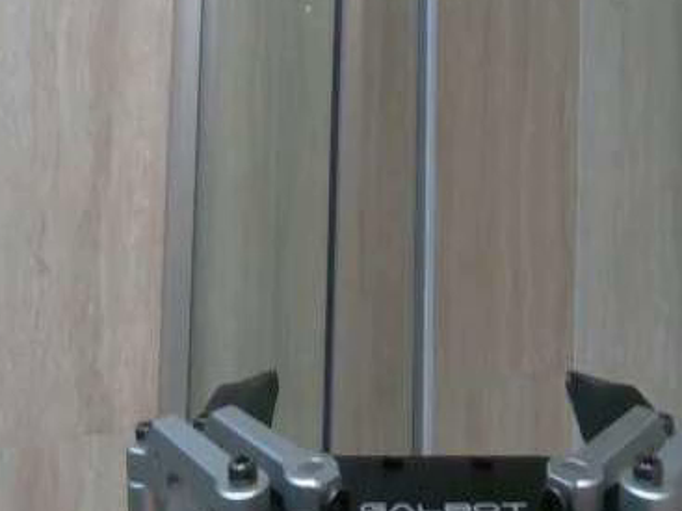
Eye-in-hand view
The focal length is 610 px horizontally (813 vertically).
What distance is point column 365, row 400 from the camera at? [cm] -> In camera coordinates, point column 365, row 400 has a depth of 103.4 centimeters.
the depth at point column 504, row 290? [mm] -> In camera coordinates, point column 504, row 290 has a depth of 1191 millimeters.
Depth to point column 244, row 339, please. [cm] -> Point column 244, row 339 has a depth from the camera of 90.2 centimeters.
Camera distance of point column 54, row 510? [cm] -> Point column 54, row 510 has a depth from the camera of 80.1 centimeters.
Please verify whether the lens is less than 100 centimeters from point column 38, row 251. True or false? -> True.
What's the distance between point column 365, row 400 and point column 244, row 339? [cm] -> The real-world distance between point column 365, row 400 and point column 244, row 339 is approximately 24.1 centimeters.
